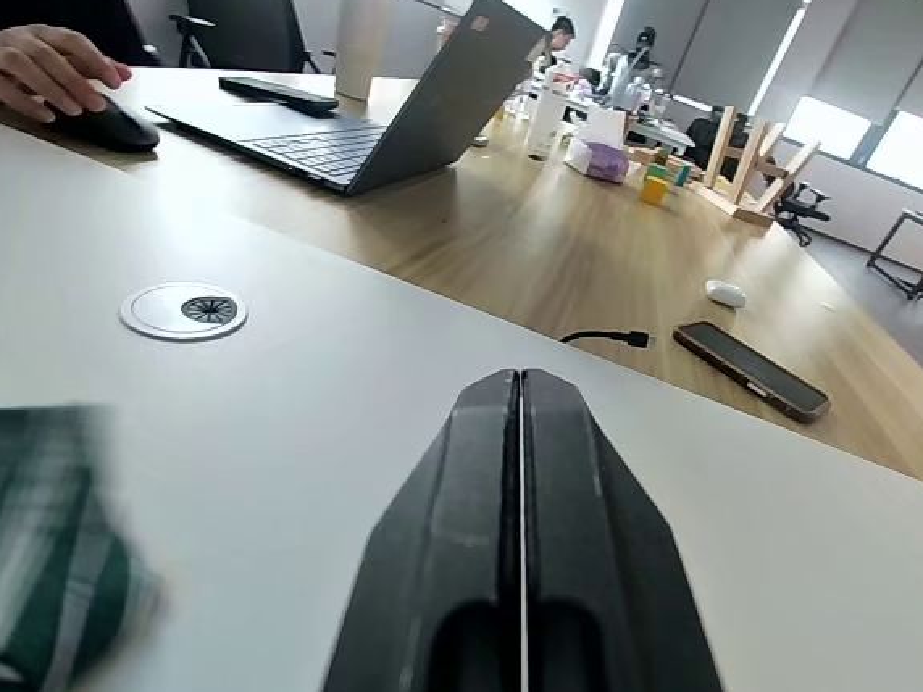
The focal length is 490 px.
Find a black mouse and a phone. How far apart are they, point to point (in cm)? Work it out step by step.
Black mouse: at (116, 129), depth ≈ 44.8 cm
Phone: at (801, 400), depth ≈ 44.5 cm
Difference across the image ≈ 67.3 cm
Depth difference = 44.8 - 44.5 = 0.3 cm
Straight-line distance = √(difference across the image² + depth difference²) = √(67.3² + 0.3²) = 67.3 cm
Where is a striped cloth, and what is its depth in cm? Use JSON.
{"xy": [66, 584], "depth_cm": 15.1}
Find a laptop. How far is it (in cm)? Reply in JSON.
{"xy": [378, 158], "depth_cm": 51.4}
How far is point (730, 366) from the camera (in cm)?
46.4
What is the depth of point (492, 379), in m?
0.091
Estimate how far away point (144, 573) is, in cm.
16.5
